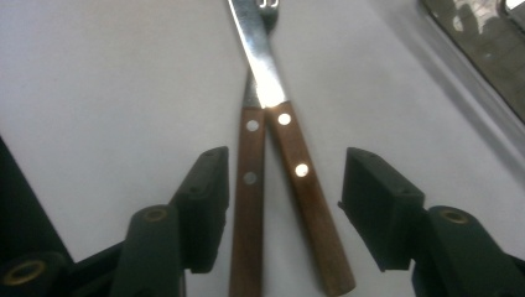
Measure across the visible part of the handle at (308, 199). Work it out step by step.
Real size: about 1.2 cm
Edges: (298, 203), (322, 195)
Size in pixels = sqrt((322 - 298)^2 + (203 - 195)^2) = 25 px
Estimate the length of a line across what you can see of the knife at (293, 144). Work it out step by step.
Real size: about 1.3 cm
Edges: (280, 149), (303, 141)
Size in pixels = sqrt((303 - 280)^2 + (149 - 141)^2) = 24 px
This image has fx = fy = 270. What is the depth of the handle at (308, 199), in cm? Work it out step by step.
Depth = focal length * real size / size in pixels = 270 * 1.2 / 25 = 13.0 cm
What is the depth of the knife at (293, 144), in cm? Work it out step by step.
Depth = focal length * real size / size in pixels = 270 * 1.3 / 24 = 14.6 cm
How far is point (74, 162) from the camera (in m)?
0.144
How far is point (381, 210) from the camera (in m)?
0.074
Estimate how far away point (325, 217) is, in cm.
13.1
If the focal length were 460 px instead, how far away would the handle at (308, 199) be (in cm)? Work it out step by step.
Depth = focal length * real size / size in pixels = 460 * 1.2 / 25 = 22.1 cm
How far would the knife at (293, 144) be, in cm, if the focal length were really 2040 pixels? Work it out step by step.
Depth = focal length * real size / size in pixels = 2040 * 1.3 / 24 = 110.5 cm
